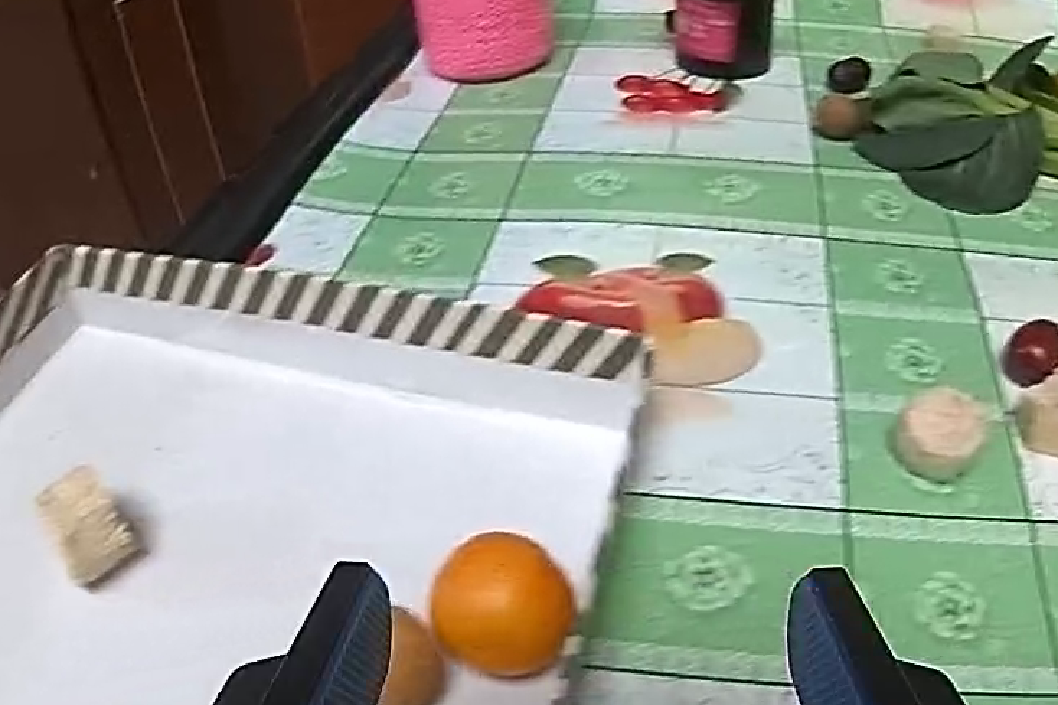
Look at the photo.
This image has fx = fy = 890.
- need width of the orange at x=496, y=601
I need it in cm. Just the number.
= 3.3
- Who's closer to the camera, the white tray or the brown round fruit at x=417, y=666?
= brown round fruit
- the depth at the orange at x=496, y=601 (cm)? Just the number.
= 19.7
